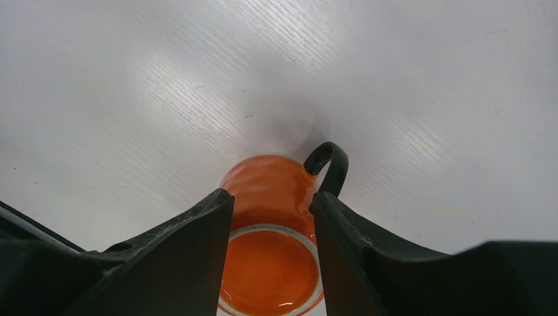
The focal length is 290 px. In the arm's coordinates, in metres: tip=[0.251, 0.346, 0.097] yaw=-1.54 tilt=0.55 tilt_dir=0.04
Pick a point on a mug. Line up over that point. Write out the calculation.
Mug: at (272, 279)
Spot straight below the gripper: (274, 146)
Offset right in the picture ≈ 0.000 m
Offset up in the picture ≈ -0.046 m
Picture right, in the arm's axes = (cos(yaw), sin(yaw)) = (cos(-1.54), sin(-1.54)) = (0.031, -1.000)
Picture up, in the arm's axes = (-sin(yaw), cos(yaw)) = (1.000, 0.031)
Move = offset right * picture right + offset up * picture up = 0.000 * (0.031, -1.000) + (-0.046) * (1.000, 0.031) = (-0.046, -0.001) m
Target = tip + move = (0.251, 0.346) + (-0.046, -0.001) = (0.205, 0.345) m
Length of the move = sqrt((-0.046)^2 + (-0.001)^2) = 0.046 m
Already lined up (within 0.02 m)? 0.046 >= 0.02, so no
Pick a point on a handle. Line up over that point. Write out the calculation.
Handle: at (328, 153)
Spot straight below the gripper: (274, 146)
Offset right in the picture ≈ 0.041 m
Offset up in the picture ≈ 0.000 m
Picture right, in the arm's axes = (cos(yaw), sin(yaw)) = (cos(-1.54), sin(-1.54)) = (0.031, -1.000)
Picture up, in the arm's axes = (-sin(yaw), cos(yaw)) = (1.000, 0.031)
Move = offset right * picture right + offset up * picture up = 0.041 * (0.031, -1.000) + 0.000 * (1.000, 0.031) = (0.001, -0.041) m
Target = tip + move = (0.251, 0.346) + (0.001, -0.041) = (0.252, 0.305) m
Length of the move = sqrt(0.001^2 + (-0.041)^2) = 0.041 m
Already lined up (within 0.02 m)? 0.041 >= 0.02, so no
